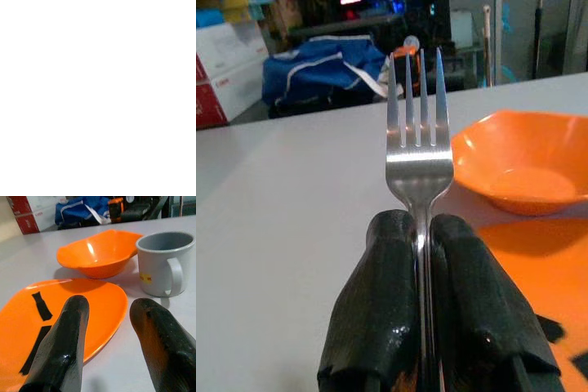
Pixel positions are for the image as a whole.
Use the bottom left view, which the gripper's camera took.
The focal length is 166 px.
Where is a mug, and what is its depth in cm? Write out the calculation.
Location: (164, 268)
Opposite edges: (138, 267), (189, 262)
Apparent span = sqrt((189 - 138)^2 + (267 - 262)^2) = 51 px
Real span: about 7.0 cm
Distance from the camera = focal length * real span / apparent span = 166 * 7.0 / 51 = 22.8 cm
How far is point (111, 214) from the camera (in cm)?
76.9
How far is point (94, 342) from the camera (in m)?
0.203
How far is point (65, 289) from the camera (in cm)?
32.7
